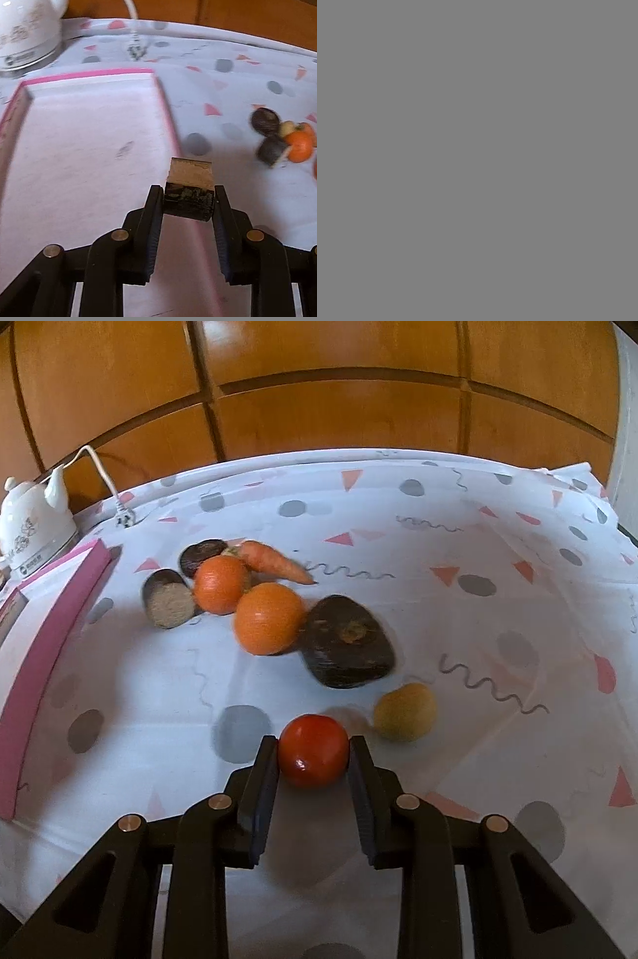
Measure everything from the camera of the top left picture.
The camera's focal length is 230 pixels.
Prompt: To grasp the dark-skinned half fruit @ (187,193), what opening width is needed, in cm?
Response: Measured across, the dark-skinned half fruit @ (187,193) comes to 2.4 cm.

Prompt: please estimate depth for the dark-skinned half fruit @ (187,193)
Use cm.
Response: The dark-skinned half fruit @ (187,193) lies at roughly 10.9 cm from the camera.

